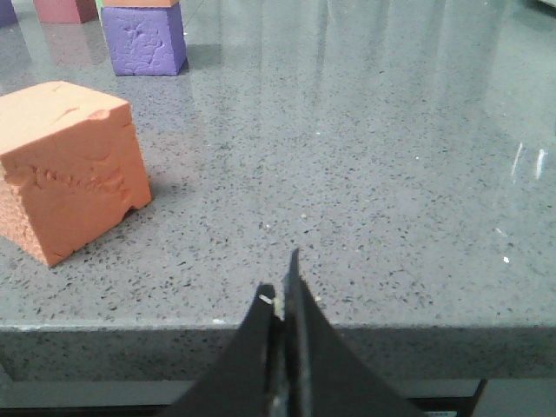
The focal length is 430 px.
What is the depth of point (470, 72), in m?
0.395
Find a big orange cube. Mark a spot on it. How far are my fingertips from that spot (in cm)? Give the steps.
Where the fingertips would meet: at (286, 315), depth ~ 11.7 cm
Big orange cube: at (70, 165), depth ~ 18.9 cm
Ahead = object depth - fingertip depth = 18.9 - 11.7 = 7.2 cm
Right of the fingertips ~ -9.3 cm
Down from the fingertips ~ -4.6 cm
Straight-line distance = sqrt(ahead**2 + right**2 + down**2) = sqrt(7.2**2 + (-9.3)**2 + (-4.6)**2) = 12.6 cm
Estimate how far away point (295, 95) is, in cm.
36.1
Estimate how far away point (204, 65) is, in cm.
42.7
